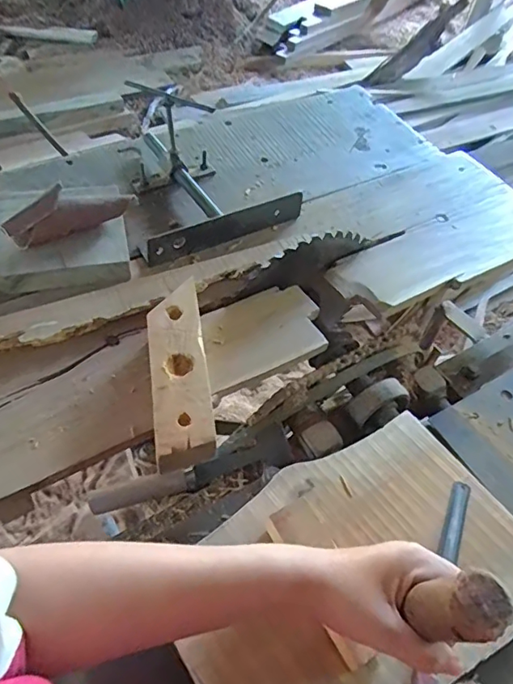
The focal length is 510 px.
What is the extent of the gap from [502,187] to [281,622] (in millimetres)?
818

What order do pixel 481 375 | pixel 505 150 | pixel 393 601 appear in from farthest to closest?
pixel 505 150, pixel 481 375, pixel 393 601

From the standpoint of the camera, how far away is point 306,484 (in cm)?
56.9

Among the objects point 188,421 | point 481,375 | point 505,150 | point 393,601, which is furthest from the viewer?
point 505,150

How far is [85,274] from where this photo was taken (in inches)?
26.72

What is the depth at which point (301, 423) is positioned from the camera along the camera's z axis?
688 mm

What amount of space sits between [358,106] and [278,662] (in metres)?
0.973

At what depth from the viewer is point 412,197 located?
2.863 ft

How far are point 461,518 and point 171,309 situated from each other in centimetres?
40.3

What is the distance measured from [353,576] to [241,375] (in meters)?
0.332

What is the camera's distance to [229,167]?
0.877 meters

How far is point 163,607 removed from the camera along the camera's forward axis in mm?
324

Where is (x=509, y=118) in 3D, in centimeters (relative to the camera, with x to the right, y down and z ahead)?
(109.1, -96.6, 221.5)

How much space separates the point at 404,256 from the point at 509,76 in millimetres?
2204

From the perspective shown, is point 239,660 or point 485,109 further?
point 485,109

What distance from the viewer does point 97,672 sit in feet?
1.563

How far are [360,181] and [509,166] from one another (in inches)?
60.03

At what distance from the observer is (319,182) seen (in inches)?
34.49

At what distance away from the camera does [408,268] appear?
2.482 feet

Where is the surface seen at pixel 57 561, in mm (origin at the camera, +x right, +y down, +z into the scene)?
(-123, 136, 318)

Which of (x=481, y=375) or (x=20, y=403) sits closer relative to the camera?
(x=20, y=403)

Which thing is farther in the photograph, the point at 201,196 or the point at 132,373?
the point at 201,196

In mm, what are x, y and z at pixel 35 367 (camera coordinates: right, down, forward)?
(-261, 30, 604)
